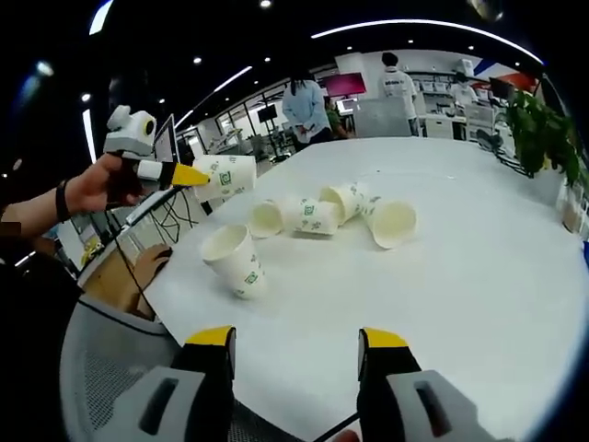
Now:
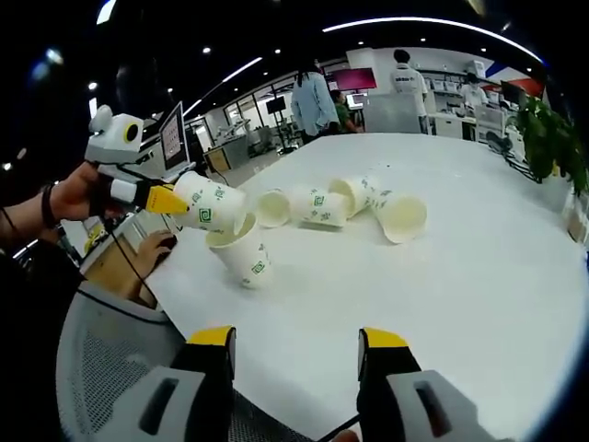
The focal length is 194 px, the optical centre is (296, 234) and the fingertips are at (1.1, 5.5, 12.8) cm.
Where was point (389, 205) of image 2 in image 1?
[378, 211]
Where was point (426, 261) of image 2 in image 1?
[417, 265]
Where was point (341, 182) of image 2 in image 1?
[330, 191]
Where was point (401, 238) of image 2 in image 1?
[392, 242]
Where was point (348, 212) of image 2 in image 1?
[339, 219]
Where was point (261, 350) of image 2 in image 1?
[260, 353]
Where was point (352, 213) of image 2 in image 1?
[342, 220]
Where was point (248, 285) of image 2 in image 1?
[242, 296]
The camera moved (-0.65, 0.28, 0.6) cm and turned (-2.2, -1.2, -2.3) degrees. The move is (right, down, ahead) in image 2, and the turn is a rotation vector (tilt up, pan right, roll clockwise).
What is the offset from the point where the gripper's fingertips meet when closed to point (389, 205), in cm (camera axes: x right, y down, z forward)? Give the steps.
Same point in image 1: (378, 211)
Lens distortion: small
Corrected for the turn = (378, 211) rotated by (2.2, 1.2, 2.3) degrees = (384, 207)
Disparity in x = 384 − 389 = -5 px, too small to triangulate
Depth ≈ 24.3 cm
Right of the camera ≈ 13.0 cm
Down from the camera ≈ -4.1 cm
From the fingertips = (right, down, depth) − fingertips = (13.0, -4.1, 24.3) − (1.1, 5.5, 12.8) = (11.9, -9.6, 11.5) cm
Is that point where the fingertips would close? no
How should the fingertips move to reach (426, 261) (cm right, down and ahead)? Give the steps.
Same point in image 1: (417, 265)
Lens distortion: too large to triangulate
Depth ≈ 21.8 cm
Right of the camera ≈ 17.7 cm
Down from the camera ≈ 3.7 cm
From the fingertips = (right, down, depth) − fingertips = (17.7, 3.7, 21.8) − (1.1, 5.5, 12.8) = (16.6, -1.8, 9.0) cm
Is that point where the fingertips would close? no
